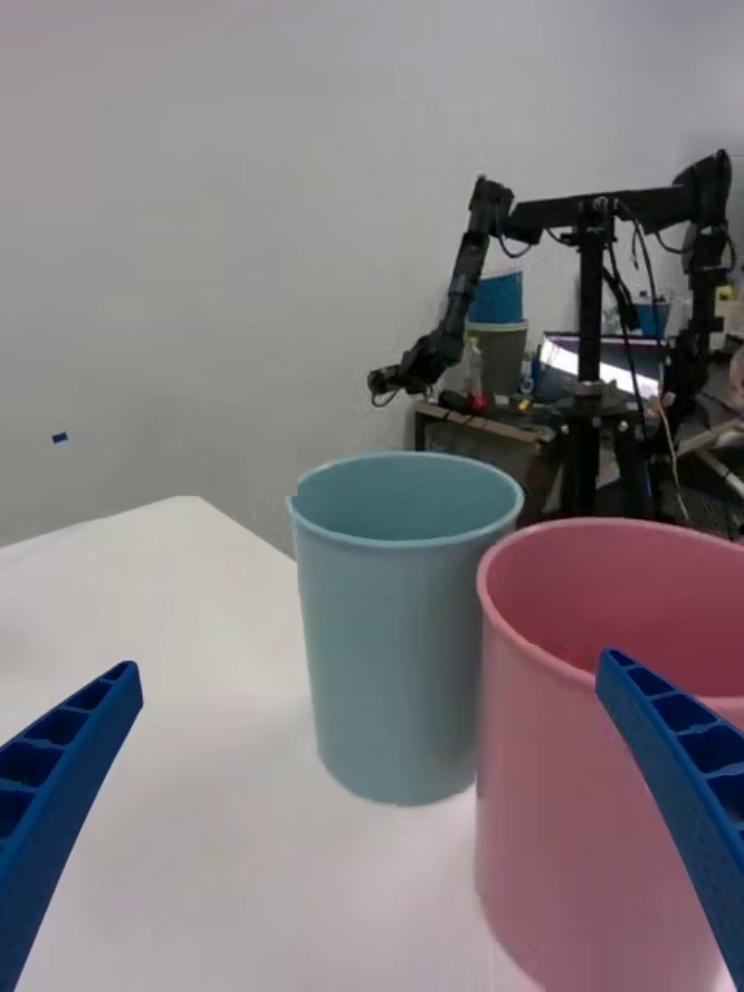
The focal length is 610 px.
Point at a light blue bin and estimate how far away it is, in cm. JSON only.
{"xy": [399, 651], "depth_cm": 39.2}
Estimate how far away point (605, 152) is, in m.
2.261
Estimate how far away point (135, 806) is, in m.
0.452
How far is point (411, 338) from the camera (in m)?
1.924
